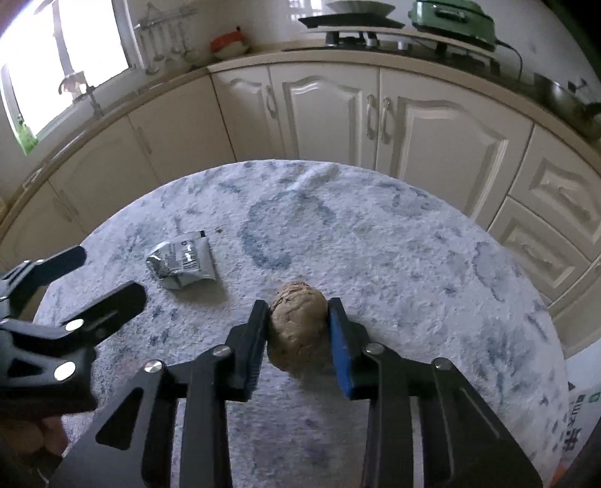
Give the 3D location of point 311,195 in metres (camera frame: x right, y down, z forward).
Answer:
(0.013, -0.042, 0.187)

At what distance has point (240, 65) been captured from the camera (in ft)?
2.205

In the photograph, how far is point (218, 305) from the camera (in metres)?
0.137

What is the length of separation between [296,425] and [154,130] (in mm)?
1076

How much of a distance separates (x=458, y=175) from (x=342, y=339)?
1.995ft

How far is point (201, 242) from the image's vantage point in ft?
0.556

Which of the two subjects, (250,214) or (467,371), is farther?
(250,214)

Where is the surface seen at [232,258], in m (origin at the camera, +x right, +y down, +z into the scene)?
(-0.043, 0.008, 0.158)

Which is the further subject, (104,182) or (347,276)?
(104,182)

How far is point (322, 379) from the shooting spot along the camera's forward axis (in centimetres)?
10.3

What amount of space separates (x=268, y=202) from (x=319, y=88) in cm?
59.2

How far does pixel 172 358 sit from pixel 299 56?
75.6 centimetres

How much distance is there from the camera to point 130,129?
67.7 cm

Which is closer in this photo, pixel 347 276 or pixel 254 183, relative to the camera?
pixel 347 276

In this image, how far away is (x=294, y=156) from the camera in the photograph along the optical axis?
88.6 centimetres

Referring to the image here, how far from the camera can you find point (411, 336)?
108 mm

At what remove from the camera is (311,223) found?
16.8 centimetres

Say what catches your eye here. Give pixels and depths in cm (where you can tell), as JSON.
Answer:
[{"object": "barcode", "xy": [192, 258], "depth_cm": 15.4}, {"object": "printed bag", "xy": [574, 424]}]
